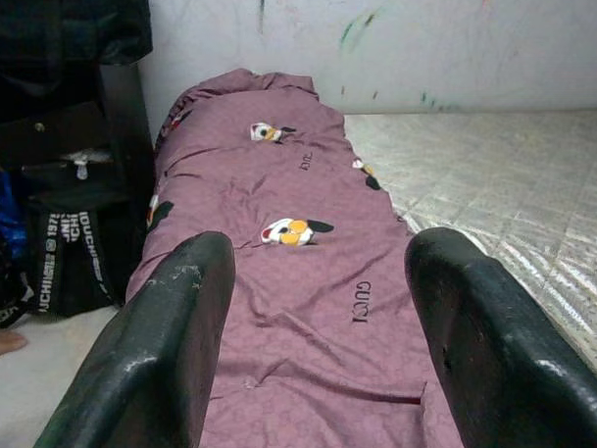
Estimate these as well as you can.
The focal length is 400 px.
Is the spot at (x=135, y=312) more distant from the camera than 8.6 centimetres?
No
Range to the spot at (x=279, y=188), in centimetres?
89.2 centimetres
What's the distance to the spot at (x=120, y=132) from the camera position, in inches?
41.0 inches
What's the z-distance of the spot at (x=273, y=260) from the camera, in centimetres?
67.8 centimetres
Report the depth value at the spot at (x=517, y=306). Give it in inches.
2.5 inches
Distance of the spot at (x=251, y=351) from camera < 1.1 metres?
Yes
